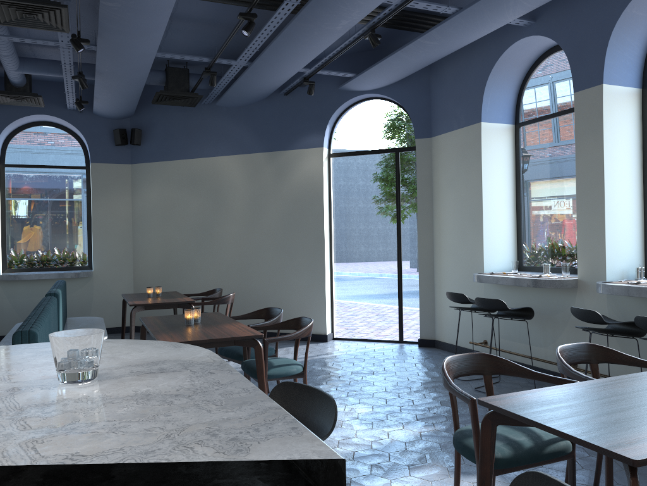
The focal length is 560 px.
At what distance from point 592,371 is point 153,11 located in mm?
4347

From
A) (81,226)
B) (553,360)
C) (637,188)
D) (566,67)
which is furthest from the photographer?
(81,226)

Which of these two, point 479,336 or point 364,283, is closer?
point 479,336

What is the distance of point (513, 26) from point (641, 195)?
214 centimetres

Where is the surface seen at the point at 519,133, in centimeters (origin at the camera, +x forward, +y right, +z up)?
(639, 223, 125)

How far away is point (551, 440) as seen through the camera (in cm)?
252

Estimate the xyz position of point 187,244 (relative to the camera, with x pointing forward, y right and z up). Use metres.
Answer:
(8.57, -2.08, -0.02)

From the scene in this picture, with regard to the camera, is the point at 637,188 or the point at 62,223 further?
the point at 62,223

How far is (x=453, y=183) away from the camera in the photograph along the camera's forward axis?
22.2 feet

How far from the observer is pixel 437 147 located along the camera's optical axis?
704cm

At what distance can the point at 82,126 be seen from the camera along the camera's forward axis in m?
8.68

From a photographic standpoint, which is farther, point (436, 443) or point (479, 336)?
point (479, 336)

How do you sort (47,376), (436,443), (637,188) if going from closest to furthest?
(47,376) < (436,443) < (637,188)

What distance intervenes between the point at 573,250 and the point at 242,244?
448 cm

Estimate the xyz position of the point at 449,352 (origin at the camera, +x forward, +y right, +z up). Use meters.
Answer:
(6.82, 1.53, -1.33)

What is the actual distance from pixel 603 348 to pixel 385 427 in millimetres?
1701

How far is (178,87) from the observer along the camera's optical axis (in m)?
7.65

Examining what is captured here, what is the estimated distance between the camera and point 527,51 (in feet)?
19.5

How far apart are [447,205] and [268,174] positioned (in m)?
2.64

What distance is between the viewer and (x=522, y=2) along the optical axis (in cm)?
476

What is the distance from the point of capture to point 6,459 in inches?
29.9

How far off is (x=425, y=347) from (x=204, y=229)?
3693 mm

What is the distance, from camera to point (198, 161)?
8478mm
